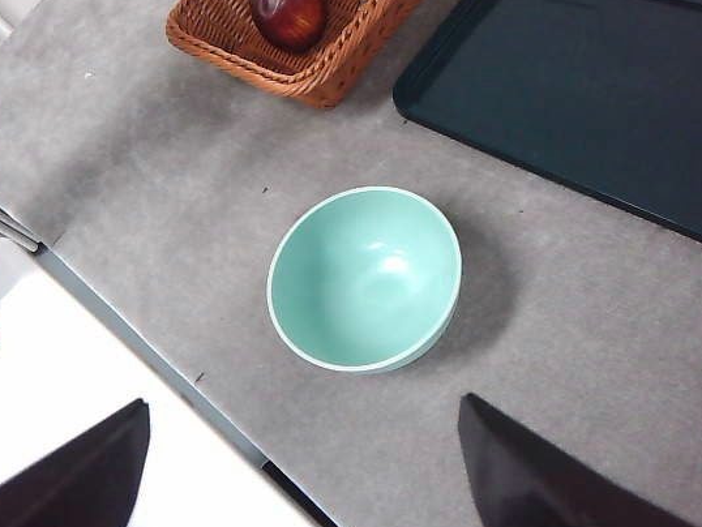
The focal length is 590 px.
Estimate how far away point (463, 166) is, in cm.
41.7
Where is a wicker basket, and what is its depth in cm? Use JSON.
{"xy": [210, 26], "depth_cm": 53.7}
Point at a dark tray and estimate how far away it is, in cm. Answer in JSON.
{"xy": [568, 69], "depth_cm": 41.1}
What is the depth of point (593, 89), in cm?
39.8
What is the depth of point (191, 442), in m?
0.410
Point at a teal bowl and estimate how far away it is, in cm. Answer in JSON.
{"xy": [364, 275], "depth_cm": 40.4}
